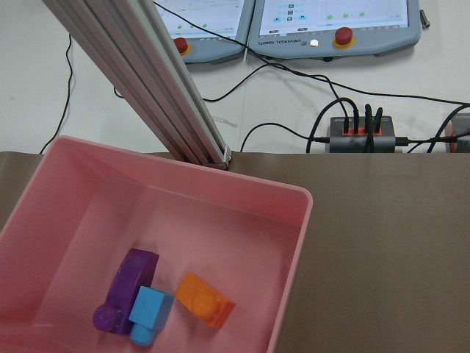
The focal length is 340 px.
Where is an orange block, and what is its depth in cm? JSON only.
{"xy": [201, 299], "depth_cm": 34.2}
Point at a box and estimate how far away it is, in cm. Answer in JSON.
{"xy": [97, 201], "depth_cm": 48.4}
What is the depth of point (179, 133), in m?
0.379
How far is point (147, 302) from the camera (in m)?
0.376
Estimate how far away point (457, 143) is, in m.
0.479
